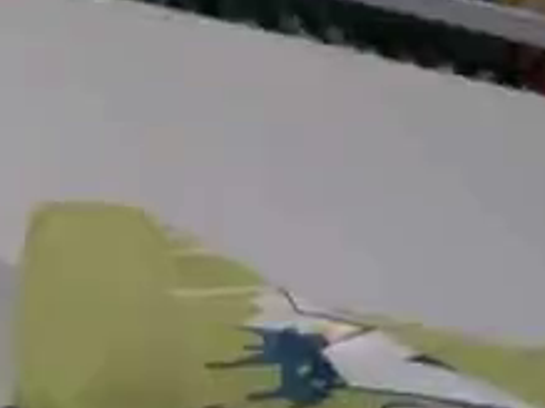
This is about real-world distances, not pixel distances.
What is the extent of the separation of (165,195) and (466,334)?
5.27 inches

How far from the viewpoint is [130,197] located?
344 mm

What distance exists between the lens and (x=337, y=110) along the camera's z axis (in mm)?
518

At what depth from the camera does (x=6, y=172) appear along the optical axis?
322 mm

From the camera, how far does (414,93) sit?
59.3 centimetres

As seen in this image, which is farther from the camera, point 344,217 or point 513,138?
point 513,138

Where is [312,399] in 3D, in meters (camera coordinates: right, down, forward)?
(0.010, 0.056, 0.243)

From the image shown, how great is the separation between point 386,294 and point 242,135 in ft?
0.40

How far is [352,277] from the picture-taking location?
0.36 metres

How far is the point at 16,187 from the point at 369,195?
190mm

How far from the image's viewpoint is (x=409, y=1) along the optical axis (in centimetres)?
117.4

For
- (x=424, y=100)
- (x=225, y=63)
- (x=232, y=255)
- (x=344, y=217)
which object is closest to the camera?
(x=232, y=255)

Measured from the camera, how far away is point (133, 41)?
1.606ft

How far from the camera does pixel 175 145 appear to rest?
0.40 meters

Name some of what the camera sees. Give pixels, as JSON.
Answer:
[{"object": "T-shirt", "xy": [140, 317]}]

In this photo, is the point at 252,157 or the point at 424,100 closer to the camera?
the point at 252,157

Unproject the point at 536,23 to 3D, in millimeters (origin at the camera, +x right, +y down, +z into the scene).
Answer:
(347, -245, 1254)

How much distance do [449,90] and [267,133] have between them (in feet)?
0.70
